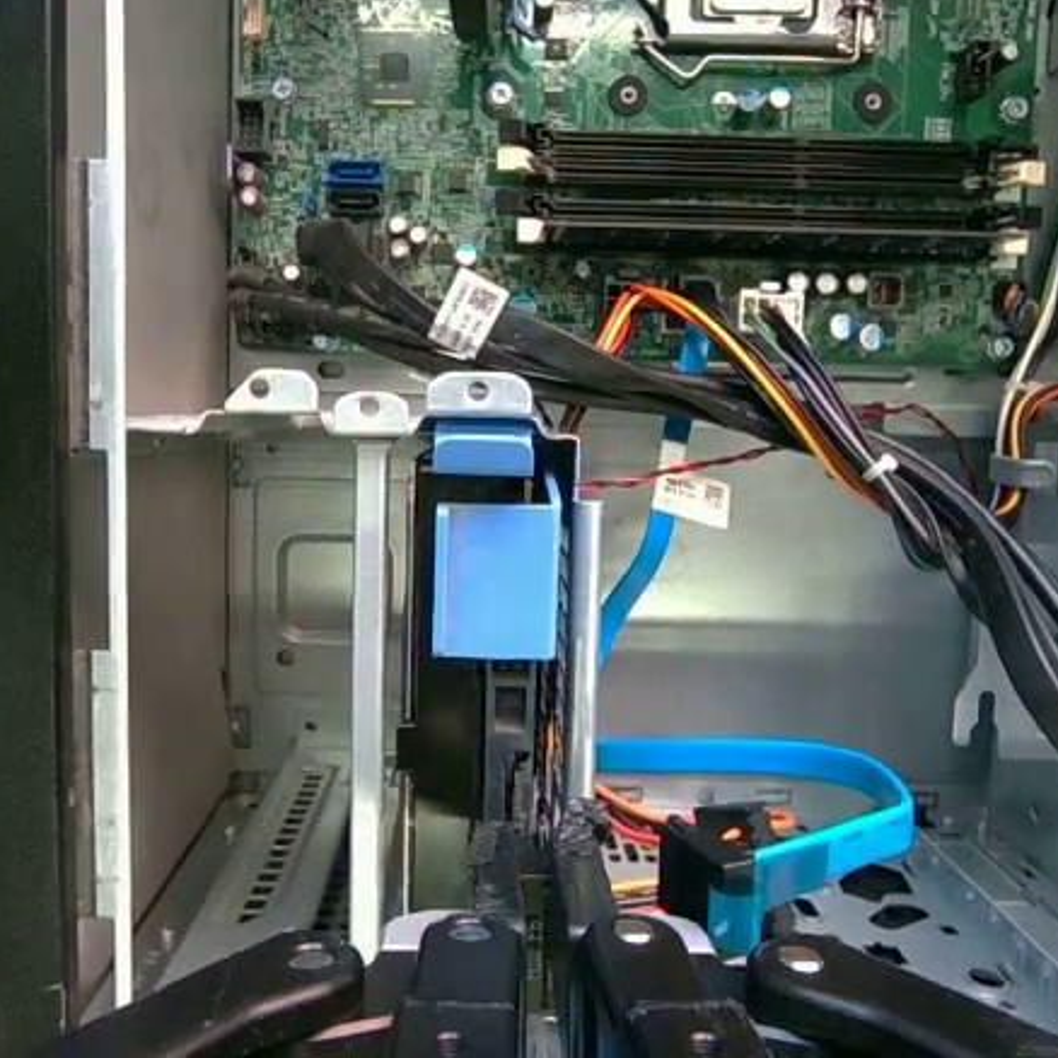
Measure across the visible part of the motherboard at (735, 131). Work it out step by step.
Physical span ≈ 24.2 cm
Opposite edges: (233, 126), (1032, 134)
Apparent span = √((1032 - 233)² + (134 - 126)²) = 799 px
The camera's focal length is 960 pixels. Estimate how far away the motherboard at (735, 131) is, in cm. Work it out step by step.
Distance = focal length × physical span / apparent span = 960 × 24.2 / 799 = 29.1 cm
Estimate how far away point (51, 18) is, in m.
0.14
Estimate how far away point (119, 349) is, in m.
0.15
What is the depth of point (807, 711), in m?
0.32
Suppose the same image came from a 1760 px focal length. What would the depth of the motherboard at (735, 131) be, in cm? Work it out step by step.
Distance = focal length × physical span / apparent span = 1760 × 24.2 / 799 = 53.3 cm
